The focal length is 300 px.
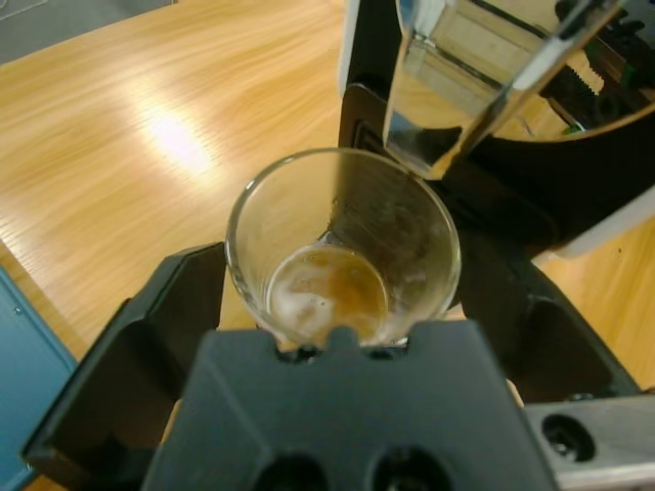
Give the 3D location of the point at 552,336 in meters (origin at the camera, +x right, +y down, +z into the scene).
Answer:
(0.052, 0.017, 0.072)

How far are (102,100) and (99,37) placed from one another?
3.75 inches

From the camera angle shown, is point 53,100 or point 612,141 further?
point 53,100

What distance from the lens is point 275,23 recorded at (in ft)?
1.08

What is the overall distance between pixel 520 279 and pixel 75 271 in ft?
0.75

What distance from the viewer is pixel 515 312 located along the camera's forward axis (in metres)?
0.08

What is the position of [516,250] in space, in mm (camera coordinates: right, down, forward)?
(53, -4, 89)

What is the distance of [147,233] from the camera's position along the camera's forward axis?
0.20 metres

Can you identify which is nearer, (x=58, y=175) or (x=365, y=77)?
(x=365, y=77)

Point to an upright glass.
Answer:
(343, 247)

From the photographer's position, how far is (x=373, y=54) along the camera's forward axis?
9.4 cm

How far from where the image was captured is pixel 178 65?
10.91 inches

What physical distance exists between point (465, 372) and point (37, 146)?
310 millimetres

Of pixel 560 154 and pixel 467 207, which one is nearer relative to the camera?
pixel 560 154

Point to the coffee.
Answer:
[329, 293]

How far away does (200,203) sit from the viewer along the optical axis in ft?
0.71

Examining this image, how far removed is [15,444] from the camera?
13.8 centimetres

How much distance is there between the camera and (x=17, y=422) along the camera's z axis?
0.14 metres

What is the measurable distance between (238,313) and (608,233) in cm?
17.3
